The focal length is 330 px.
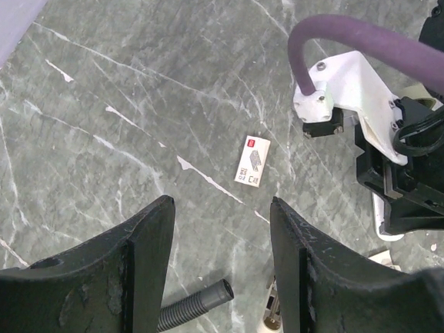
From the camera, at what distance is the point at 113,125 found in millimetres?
423

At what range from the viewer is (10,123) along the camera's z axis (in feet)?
1.462

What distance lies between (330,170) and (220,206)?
0.442ft

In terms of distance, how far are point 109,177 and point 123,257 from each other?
0.355 m

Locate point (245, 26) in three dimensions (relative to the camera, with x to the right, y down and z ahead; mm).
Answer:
(30, -172, 406)

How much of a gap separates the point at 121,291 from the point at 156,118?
1.150ft

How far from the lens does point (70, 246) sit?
1.381ft

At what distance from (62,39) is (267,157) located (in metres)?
0.312

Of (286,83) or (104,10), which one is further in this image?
(104,10)

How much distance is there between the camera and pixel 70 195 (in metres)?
0.426

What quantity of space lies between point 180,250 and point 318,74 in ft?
0.901

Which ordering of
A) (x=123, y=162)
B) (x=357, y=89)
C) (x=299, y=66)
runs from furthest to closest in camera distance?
(x=123, y=162)
(x=357, y=89)
(x=299, y=66)

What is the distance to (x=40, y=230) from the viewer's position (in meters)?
0.429

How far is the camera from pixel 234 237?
0.390m

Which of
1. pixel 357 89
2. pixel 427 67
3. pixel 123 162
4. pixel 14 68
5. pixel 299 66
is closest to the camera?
pixel 427 67

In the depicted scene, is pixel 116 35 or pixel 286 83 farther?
pixel 116 35

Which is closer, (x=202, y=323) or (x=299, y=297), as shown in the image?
(x=299, y=297)

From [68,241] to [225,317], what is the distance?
0.214m

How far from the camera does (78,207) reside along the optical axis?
423 millimetres

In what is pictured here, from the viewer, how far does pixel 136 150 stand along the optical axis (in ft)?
1.366

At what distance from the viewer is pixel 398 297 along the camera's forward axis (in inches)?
1.52

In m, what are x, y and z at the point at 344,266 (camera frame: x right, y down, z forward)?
(0.027, 0.022, 0.073)

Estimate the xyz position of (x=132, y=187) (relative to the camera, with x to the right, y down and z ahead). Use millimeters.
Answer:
(-110, 26, 414)
